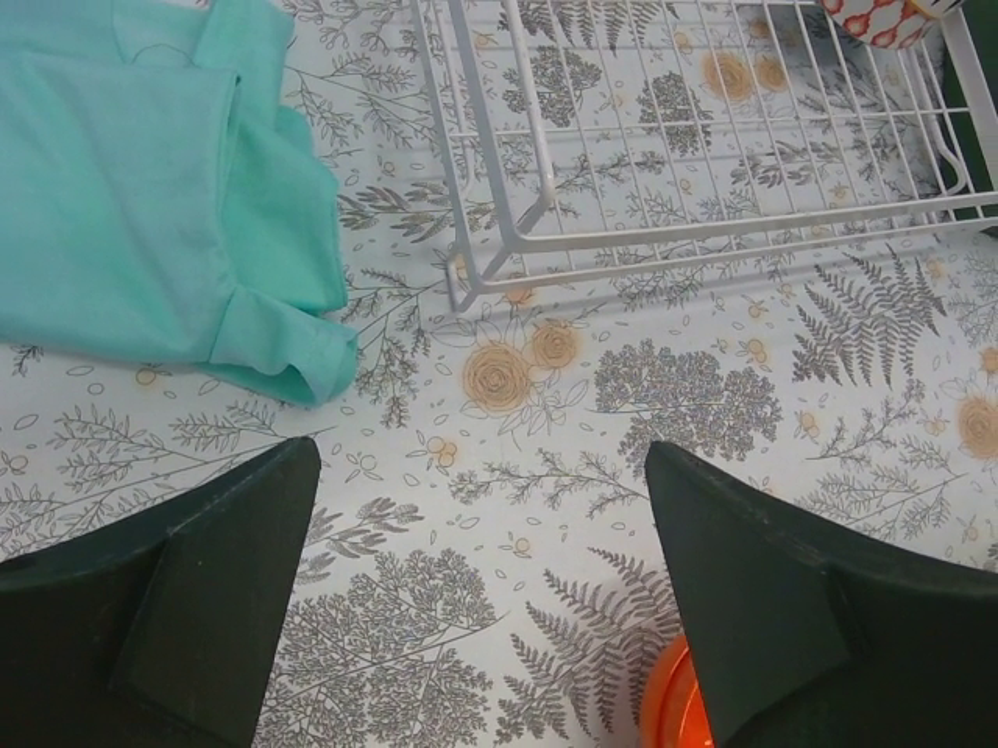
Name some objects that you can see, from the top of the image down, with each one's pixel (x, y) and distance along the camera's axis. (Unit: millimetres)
1. white wire rack: [580, 141]; 393 mm
2. turquoise folded cloth: [161, 201]; 274 mm
3. orange bowl: [672, 709]; 271 mm

